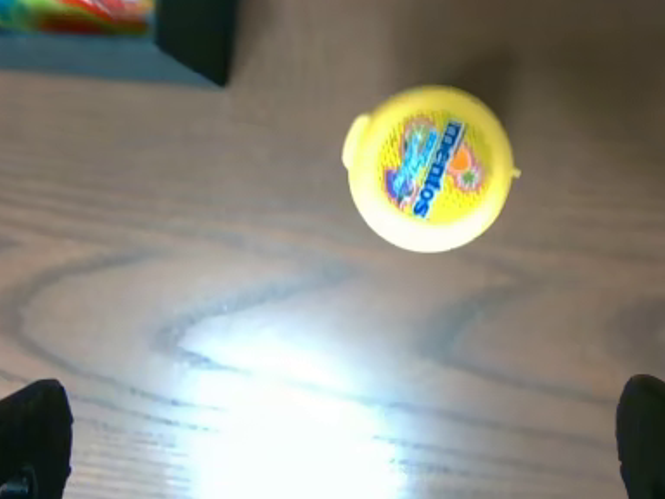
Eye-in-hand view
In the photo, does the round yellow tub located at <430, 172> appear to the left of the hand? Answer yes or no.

no

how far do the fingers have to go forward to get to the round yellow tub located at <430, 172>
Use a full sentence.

The remaining forward travel before the fingers are even with the round yellow tub located at <430, 172> is 4 inches.

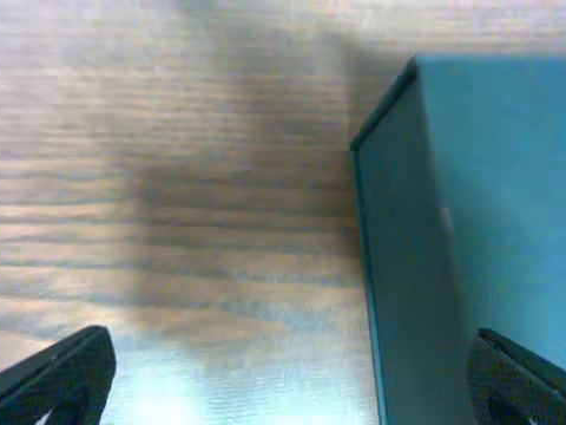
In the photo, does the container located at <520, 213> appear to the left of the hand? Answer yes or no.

no

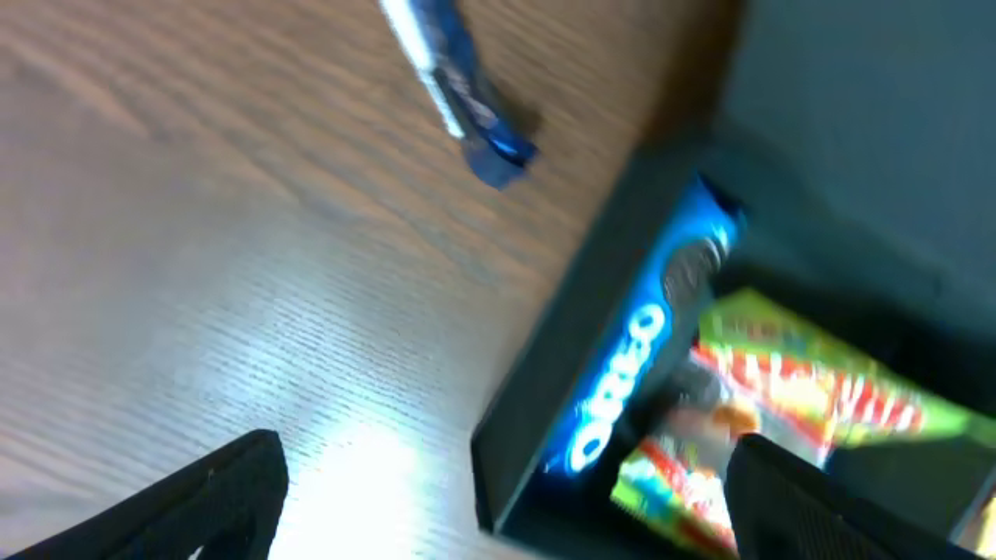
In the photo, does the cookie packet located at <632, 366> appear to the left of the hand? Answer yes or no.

no

